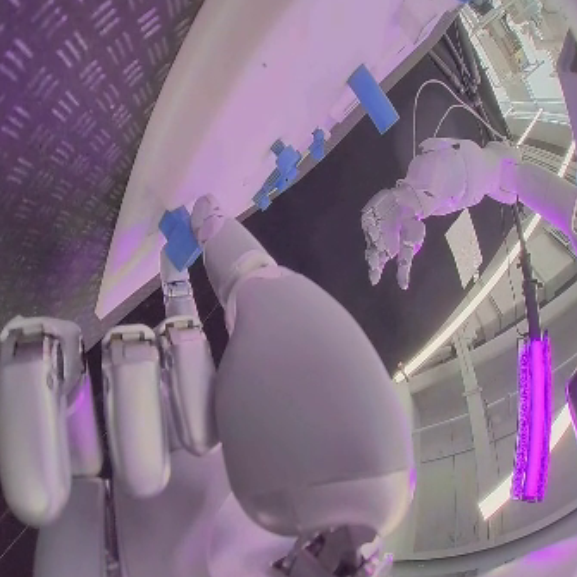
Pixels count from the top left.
I need to know which is nearer the camera, the point at column 266, row 181 or the point at column 400, row 328. Reply in plain English.
Comparing the point at column 266, row 181 and the point at column 400, row 328, the smaller distance from the camera belongs to the point at column 266, row 181.
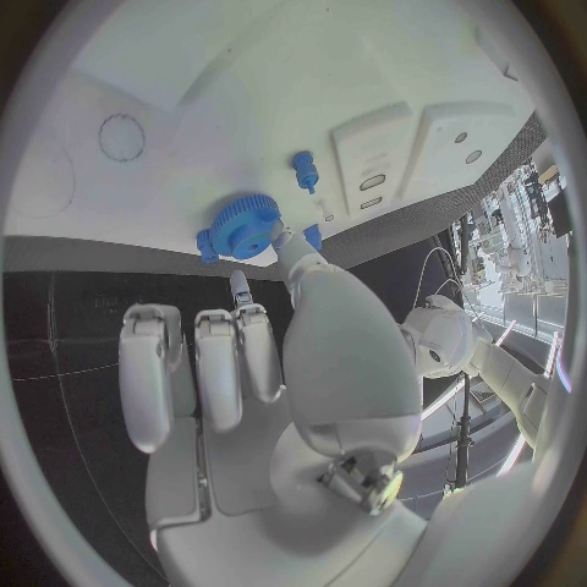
I need to know which is nearer the camera, the point at column 276, row 168 or the point at column 208, row 144. Reply in plain English.
Comparing the point at column 276, row 168 and the point at column 208, row 144, the smaller distance from the camera belongs to the point at column 208, row 144.
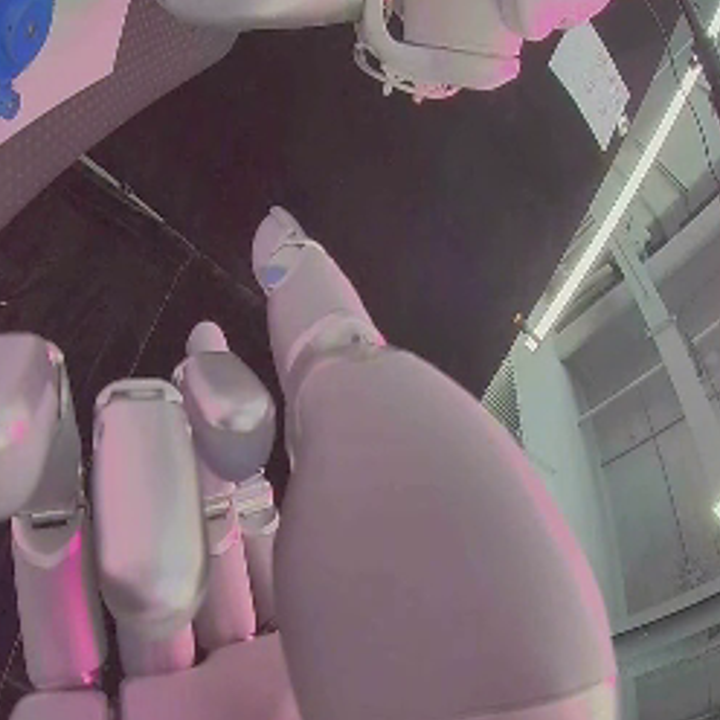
I need to know which is nearer the camera, the point at column 645, row 500 or the point at column 166, row 71. Reply in plain English.
Comparing the point at column 645, row 500 and the point at column 166, row 71, the smaller distance from the camera belongs to the point at column 166, row 71.
